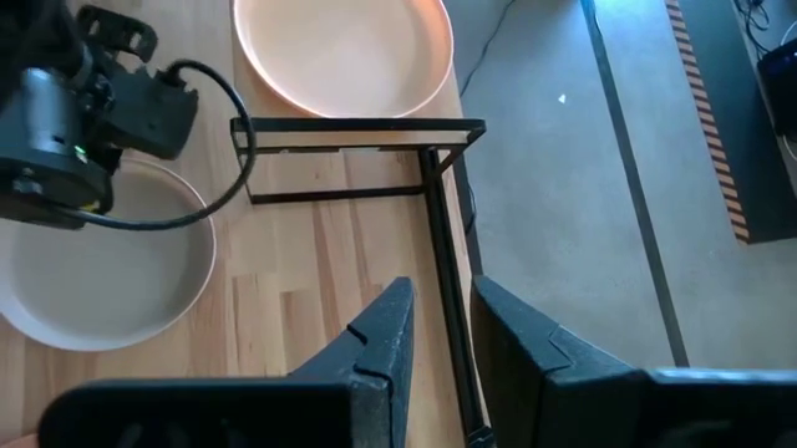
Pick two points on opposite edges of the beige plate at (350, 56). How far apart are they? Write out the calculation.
Real span ≈ 18.1 cm
Opposite edges: (247, 58), (451, 58)
Span in the image = 451 - 247 = 204 px
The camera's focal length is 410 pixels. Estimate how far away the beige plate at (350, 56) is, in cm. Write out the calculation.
Depth = focal length * real span / span in the image = 410 * 18.1 / 204 = 36.4 cm
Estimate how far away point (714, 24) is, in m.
2.139
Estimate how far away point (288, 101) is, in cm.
31.5
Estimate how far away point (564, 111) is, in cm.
170.6
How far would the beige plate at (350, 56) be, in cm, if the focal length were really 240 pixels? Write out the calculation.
Depth = focal length * real span / span in the image = 240 * 18.1 / 204 = 21.3 cm
